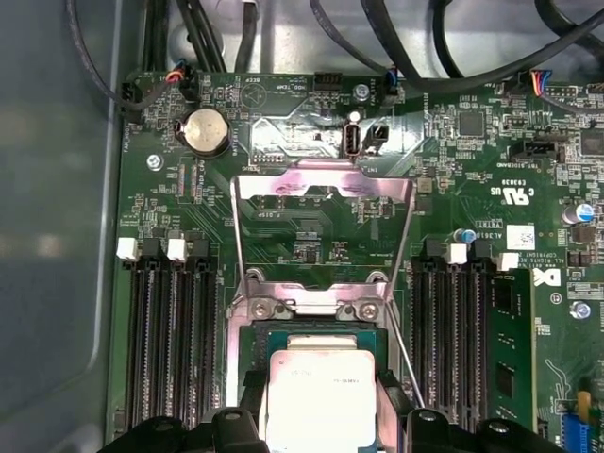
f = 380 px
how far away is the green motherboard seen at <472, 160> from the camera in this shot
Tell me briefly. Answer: 173 millimeters, roughly.
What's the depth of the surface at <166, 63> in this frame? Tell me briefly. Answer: That's 193 millimeters.
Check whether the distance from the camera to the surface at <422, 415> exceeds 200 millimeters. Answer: No
